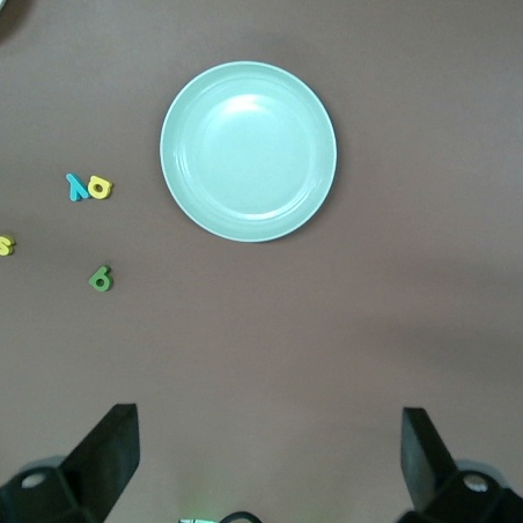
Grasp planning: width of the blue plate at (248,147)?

~197mm

